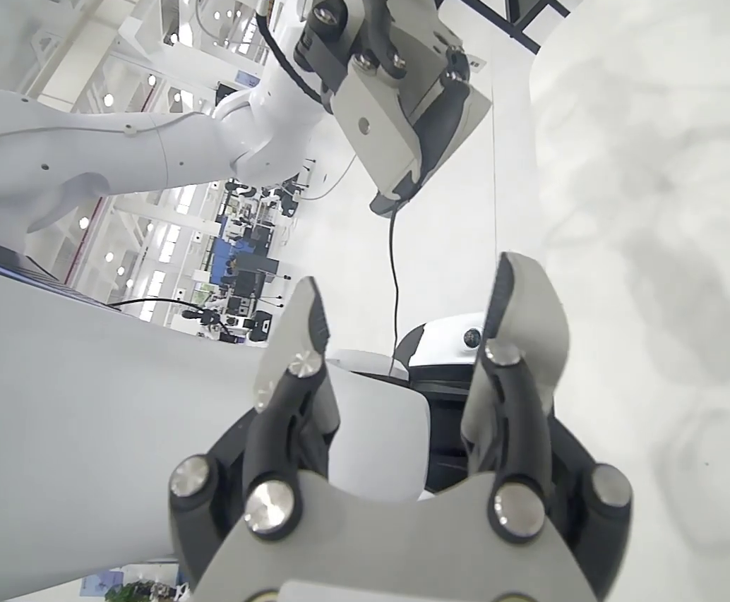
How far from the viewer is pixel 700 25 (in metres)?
0.20

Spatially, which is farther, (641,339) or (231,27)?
(231,27)

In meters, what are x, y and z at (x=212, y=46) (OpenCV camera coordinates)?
(-2.109, -3.523, 4.457)

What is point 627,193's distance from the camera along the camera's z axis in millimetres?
235

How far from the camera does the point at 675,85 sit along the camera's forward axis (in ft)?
0.69

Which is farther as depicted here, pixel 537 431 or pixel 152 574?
pixel 152 574

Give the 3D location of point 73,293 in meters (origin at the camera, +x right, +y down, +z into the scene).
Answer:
(-0.269, -0.007, 0.318)

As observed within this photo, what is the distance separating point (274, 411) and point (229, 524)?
0.91 inches

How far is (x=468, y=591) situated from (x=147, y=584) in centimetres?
577.5

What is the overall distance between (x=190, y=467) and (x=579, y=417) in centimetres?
26.4

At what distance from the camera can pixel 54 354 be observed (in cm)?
26.5

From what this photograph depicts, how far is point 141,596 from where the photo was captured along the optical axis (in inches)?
156.71

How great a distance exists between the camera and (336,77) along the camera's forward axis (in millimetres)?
127

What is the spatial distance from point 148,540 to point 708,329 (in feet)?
1.47

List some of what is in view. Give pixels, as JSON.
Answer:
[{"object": "zip tie", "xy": [395, 275]}]

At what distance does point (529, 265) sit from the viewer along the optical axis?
94 millimetres

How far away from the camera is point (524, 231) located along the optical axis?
3.669 feet

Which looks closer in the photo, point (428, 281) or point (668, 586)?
point (668, 586)
